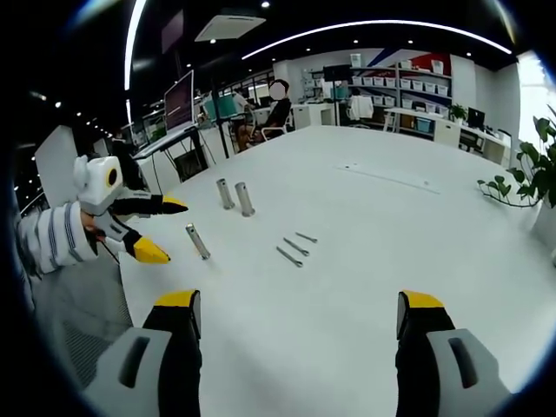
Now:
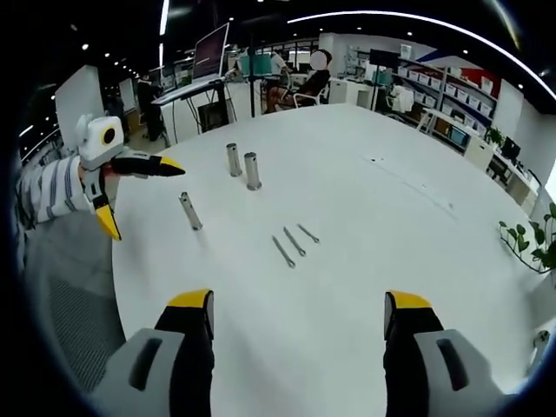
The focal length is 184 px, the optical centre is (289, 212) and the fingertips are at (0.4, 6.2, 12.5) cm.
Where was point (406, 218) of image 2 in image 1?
[390, 205]
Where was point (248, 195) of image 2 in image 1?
[245, 221]
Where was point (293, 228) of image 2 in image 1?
[292, 236]
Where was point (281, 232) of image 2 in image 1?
[282, 241]
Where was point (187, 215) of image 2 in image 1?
[195, 245]
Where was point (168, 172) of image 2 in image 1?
[171, 210]
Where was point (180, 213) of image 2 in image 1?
[188, 246]
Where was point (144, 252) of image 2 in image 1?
[159, 284]
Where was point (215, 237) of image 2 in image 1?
[225, 260]
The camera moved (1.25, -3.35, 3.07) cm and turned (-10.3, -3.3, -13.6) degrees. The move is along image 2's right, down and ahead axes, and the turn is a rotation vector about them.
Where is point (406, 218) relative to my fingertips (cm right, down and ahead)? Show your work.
Same point in image 1: (390, 205)
Lens distortion: significant, but it mostly cancels in the depth
With the camera's turn undone = (390, 205) rotated by (10.3, 3.3, 13.6) degrees = (408, 197)
Shift in y = 197 - 218 = -21 px
Pixels from centre = 197 - 212 = -15 px
Depth = (focal length × move down - pixels from centre × move ahead) / shift = (184 × (-3.35) - (-15) × 3.07) / (-21) = (-616.4 - (-46.05)) / (-21) = -570.35 / (-21) = 27.2 cm
Right of the camera ≈ 20.1 cm
Down from the camera ≈ 1.0 cm
Offset = (right, down, depth) - fingertips = (20.1, 1.0, 27.2) - (0.4, 6.2, 12.5) = (19.7, -5.2, 14.7) cm
Is that point where the fingertips would close? no
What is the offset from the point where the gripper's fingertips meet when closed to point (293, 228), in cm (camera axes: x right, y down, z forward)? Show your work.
Same point in image 1: (292, 236)
Lens distortion: small
With the camera's turn undone = (292, 236) rotated by (10.3, 3.3, 13.6) degrees = (301, 204)
Shift in y = 204 - 228 = -24 px
Pixels from centre = 204 - 212 = -8 px
Depth = (focal length × move down - pixels from centre × move ahead) / shift = (184 × (-3.35) - (-8) × 3.07) / (-24) = (-616.4 - (-24.56)) / (-24) = -591.84 / (-24) = 24.7 cm
Right of the camera = (x - centre x) × depth / focal length = (293 - 289) × 24.7 / 184 = 0.5 cm
Down from the camera = (y - centre y) × depth / focal length = (228 - 212) × 24.7 / 184 = 2.1 cm
Offset = (right, down, depth) - fingertips = (0.5, 2.1, 24.7) - (0.4, 6.2, 12.5) = (0.1, -4.1, 12.2) cm
Is that point where the fingertips would close? no
